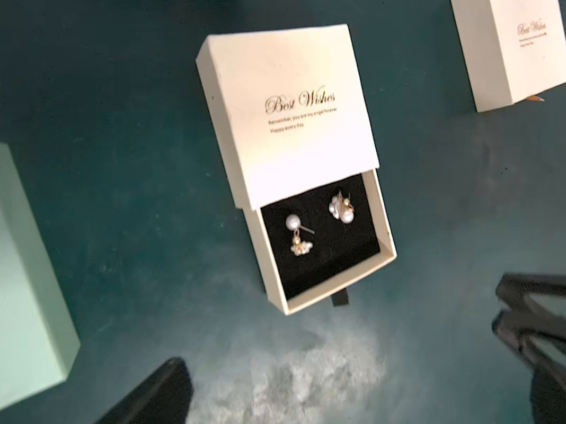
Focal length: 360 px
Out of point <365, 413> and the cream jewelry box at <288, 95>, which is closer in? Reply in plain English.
The cream jewelry box at <288, 95> is nearer.
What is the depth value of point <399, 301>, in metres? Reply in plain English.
The camera is 0.249 m from point <399, 301>.
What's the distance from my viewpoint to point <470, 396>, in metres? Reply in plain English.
Approximately 0.274 m.
